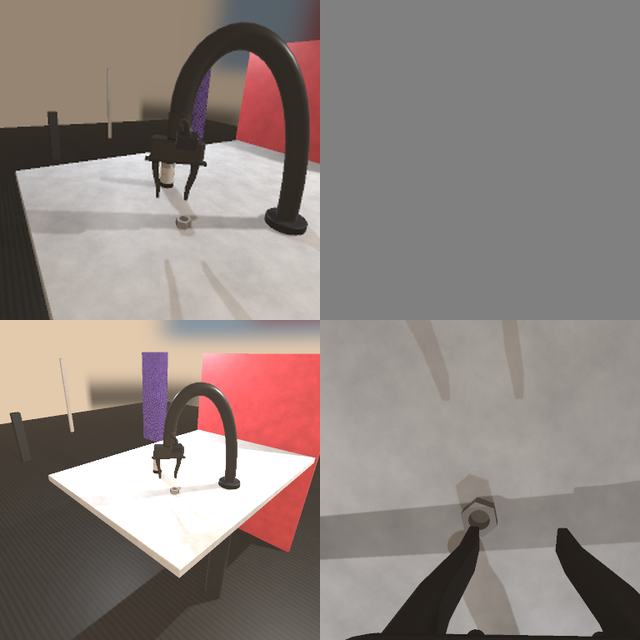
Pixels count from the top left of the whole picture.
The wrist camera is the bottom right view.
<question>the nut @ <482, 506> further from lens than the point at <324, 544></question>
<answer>nope</answer>
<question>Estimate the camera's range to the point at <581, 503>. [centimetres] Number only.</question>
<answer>20.2</answer>
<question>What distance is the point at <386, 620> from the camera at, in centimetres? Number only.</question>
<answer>25.1</answer>
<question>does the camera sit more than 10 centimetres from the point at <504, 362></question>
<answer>yep</answer>
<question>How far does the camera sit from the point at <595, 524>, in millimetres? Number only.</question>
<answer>205</answer>
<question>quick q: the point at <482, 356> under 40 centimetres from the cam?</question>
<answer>yep</answer>
